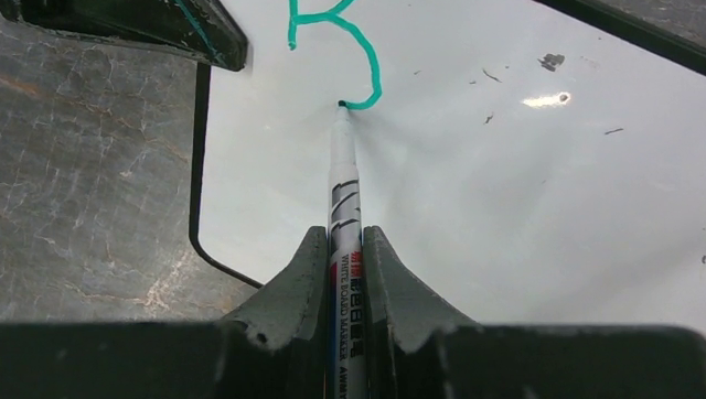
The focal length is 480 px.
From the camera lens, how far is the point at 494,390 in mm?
31

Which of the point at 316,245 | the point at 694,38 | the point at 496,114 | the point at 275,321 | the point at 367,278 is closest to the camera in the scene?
the point at 275,321

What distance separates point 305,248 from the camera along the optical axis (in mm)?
118

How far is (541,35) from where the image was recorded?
137 millimetres

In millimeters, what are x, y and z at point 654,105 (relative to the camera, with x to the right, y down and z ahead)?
(89, -28, 138)

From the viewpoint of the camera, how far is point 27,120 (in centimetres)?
31.0

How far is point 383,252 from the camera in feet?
0.374

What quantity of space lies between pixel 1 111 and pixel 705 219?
0.387 meters

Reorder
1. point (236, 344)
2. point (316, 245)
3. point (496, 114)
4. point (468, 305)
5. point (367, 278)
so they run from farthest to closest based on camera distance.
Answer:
point (468, 305), point (496, 114), point (316, 245), point (367, 278), point (236, 344)

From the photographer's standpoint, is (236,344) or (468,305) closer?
(236,344)

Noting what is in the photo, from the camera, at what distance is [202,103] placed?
20.5 cm

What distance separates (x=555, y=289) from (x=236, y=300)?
0.190 m

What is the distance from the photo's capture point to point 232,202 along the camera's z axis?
9.83 inches

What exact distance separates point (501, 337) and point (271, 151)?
18.8 cm

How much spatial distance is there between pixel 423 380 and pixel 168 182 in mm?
301

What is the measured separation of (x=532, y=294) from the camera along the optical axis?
0.691 ft

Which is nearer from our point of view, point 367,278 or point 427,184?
point 367,278

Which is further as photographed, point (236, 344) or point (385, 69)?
point (385, 69)

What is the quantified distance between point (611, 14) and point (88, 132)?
0.303 m

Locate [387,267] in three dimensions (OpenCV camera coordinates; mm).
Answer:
(8, 15, 105)

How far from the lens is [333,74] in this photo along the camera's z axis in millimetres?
173

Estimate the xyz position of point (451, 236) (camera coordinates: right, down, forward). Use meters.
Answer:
(0.043, 0.016, 0.206)

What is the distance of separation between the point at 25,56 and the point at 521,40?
321mm
